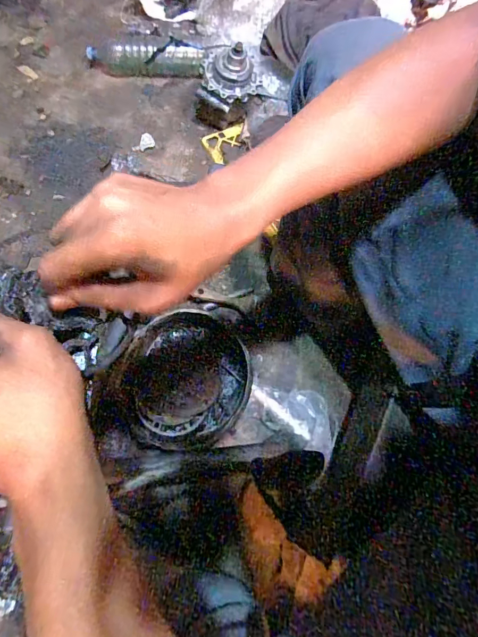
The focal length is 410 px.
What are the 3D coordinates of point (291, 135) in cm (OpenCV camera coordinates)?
(3.6, -13.7, 27.9)

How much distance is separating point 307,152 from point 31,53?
0.950m

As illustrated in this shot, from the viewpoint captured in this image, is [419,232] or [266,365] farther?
[266,365]

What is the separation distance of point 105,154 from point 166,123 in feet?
0.519

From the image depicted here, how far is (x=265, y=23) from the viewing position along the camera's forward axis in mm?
861

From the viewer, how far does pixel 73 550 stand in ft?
0.601

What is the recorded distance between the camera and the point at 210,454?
611 mm

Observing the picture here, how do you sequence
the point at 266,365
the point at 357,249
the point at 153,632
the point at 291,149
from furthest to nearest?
the point at 266,365, the point at 357,249, the point at 291,149, the point at 153,632

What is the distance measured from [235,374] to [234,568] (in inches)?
10.13

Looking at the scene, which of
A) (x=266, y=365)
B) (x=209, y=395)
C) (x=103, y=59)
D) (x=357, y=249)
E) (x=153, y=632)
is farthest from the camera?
(x=103, y=59)

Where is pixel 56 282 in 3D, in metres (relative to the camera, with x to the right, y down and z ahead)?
(-0.106, -0.025, 0.225)

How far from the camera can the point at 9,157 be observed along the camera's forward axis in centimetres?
77.9

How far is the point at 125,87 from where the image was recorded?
0.856 meters

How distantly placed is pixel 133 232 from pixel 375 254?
1.013 ft

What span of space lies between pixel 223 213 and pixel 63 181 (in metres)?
0.658

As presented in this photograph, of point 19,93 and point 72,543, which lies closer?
point 72,543

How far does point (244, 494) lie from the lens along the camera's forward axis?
1.928 feet

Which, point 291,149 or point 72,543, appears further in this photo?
point 291,149

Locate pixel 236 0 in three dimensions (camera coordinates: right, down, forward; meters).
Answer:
(-0.009, -0.769, 0.844)

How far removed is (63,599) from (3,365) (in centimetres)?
10.0

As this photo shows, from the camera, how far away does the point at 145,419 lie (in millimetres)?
615

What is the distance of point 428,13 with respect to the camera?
0.905m

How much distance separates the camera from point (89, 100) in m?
0.834
